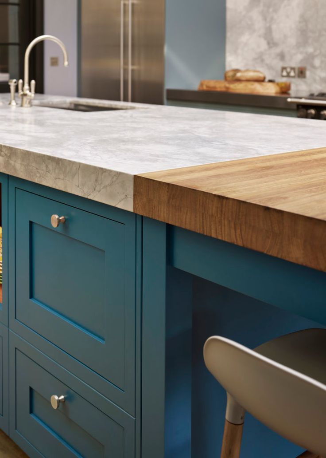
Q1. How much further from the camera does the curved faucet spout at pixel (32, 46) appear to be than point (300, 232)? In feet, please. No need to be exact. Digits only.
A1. 6

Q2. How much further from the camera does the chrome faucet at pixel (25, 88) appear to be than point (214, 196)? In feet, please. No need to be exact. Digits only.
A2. 6

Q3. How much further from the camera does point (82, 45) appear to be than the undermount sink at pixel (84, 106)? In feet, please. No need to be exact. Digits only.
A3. 4

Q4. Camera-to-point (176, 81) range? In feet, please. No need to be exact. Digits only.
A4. 19

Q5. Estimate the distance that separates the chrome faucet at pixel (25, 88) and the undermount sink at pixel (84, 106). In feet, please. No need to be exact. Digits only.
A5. 2

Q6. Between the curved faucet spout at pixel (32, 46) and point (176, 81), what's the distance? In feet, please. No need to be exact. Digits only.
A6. 5

